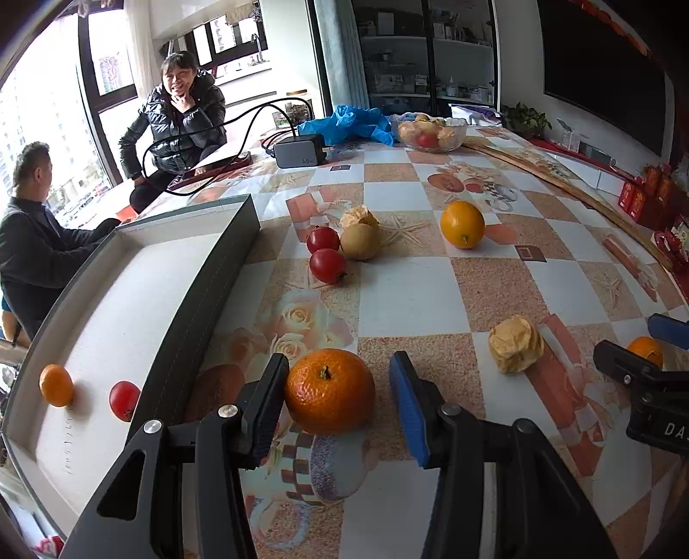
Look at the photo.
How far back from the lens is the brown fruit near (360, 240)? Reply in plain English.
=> The image puts the brown fruit near (360, 240) at a depth of 7 inches.
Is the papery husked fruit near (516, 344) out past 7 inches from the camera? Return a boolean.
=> False
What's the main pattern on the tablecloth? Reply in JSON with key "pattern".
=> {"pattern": "checkered"}
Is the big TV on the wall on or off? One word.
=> Off
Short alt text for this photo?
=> Gripper around an orange fruit on a table
